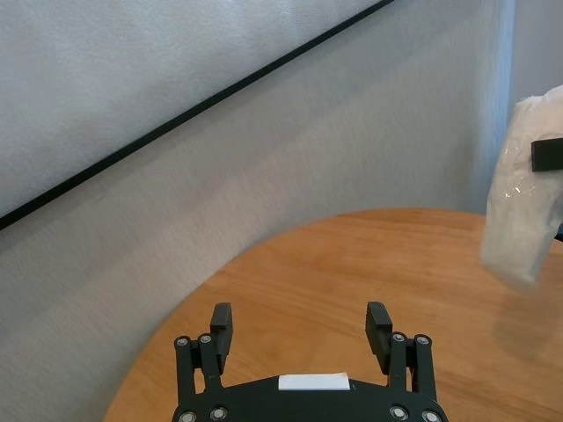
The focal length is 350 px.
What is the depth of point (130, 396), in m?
0.435
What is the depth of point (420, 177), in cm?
87.8
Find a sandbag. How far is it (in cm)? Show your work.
Position in the image: (527, 189)
Edge pixels: (515, 282), (540, 96)
Apparent size = √((540 - 515)² + (282 - 96)²) = 188 px
True size ≈ 12.5 cm
Depth = focal length × true size / apparent size = 350 × 12.5 / 188 = 23.3 cm
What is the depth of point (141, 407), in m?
0.416
